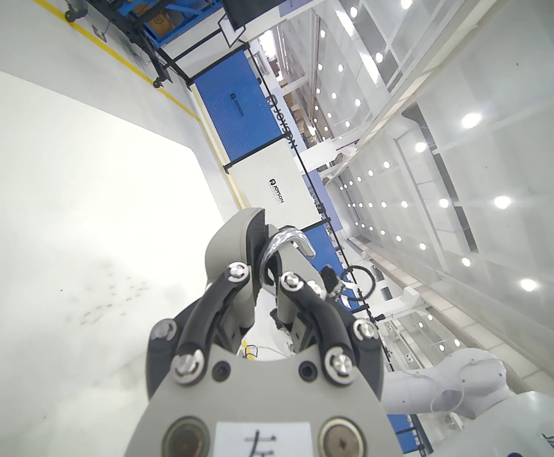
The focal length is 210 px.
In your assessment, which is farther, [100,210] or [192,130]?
[192,130]

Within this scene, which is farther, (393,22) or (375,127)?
(375,127)

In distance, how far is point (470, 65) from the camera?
268.4 centimetres

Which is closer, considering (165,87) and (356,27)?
(165,87)

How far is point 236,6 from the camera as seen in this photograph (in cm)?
195.7

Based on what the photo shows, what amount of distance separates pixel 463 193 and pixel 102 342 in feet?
17.232

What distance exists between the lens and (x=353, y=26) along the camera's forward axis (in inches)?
154.02

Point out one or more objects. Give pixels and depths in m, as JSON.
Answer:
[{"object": "silver shackle", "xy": [285, 240], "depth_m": 0.130}]

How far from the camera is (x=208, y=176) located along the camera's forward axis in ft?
8.164

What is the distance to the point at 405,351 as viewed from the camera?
5437mm

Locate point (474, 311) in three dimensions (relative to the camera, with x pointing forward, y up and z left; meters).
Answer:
(4.234, -1.822, -4.523)

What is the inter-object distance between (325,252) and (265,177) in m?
1.393

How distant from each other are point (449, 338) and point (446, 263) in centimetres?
174.6

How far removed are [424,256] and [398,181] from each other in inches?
83.73

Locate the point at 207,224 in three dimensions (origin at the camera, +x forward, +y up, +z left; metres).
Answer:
(0.599, 0.011, 0.178)

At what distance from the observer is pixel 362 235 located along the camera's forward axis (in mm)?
6921

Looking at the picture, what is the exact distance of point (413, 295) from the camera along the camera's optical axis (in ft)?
17.031

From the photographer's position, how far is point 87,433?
0.184m
